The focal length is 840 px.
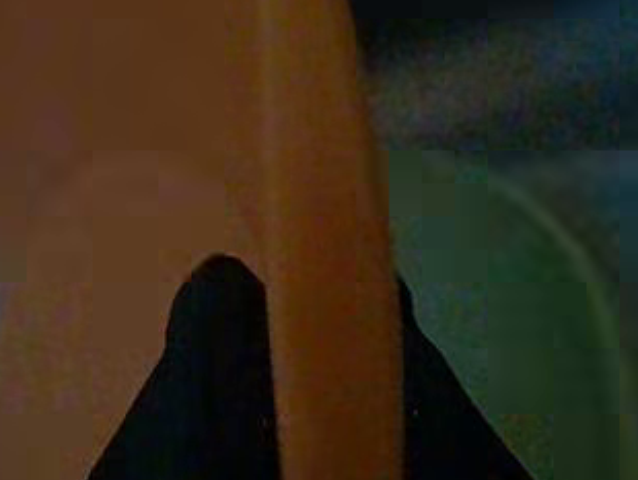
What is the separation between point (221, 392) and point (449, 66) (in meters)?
0.265

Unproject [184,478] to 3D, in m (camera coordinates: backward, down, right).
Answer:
(-0.062, 0.018, -0.010)

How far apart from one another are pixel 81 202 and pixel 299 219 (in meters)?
0.101

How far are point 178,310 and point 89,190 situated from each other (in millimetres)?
80

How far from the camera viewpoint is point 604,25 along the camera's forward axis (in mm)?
313

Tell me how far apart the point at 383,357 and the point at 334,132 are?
0.058 feet

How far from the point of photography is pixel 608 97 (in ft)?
0.967

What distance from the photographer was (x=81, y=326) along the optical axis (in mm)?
151

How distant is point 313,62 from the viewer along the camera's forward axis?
0.064 metres

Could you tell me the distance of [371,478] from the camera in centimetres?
6.2

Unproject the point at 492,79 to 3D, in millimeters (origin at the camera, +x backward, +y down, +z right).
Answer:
(-313, -60, 63)

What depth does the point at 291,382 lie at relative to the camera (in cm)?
6.3

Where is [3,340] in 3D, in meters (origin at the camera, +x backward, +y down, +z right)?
(-0.164, 0.021, -0.065)

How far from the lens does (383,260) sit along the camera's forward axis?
0.066 metres

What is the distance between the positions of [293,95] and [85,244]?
99mm

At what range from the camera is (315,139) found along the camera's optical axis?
64 mm

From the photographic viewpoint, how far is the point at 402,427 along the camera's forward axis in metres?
0.065
